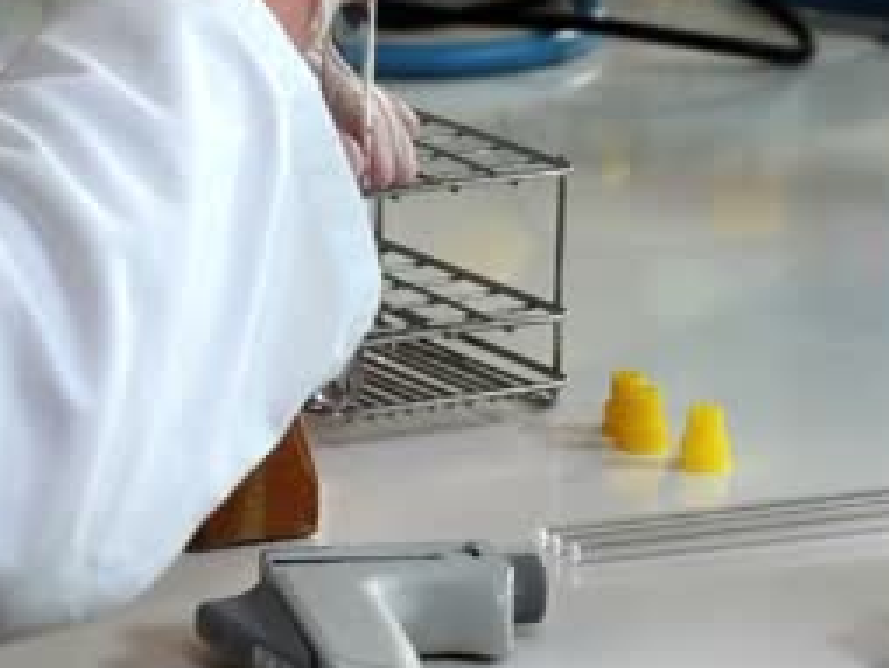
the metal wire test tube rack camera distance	1.77 m
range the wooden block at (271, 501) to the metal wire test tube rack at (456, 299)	0.22 m
